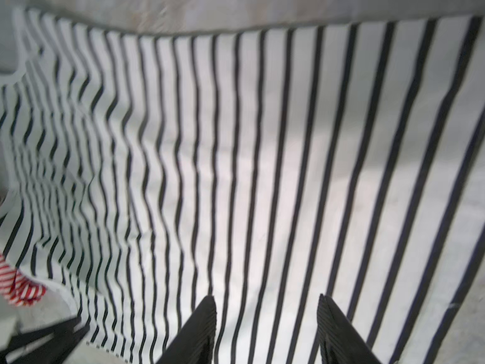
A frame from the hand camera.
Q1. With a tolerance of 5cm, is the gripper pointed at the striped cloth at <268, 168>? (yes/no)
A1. yes

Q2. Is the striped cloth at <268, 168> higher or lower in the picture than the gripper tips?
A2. higher

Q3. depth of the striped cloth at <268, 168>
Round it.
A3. 16cm

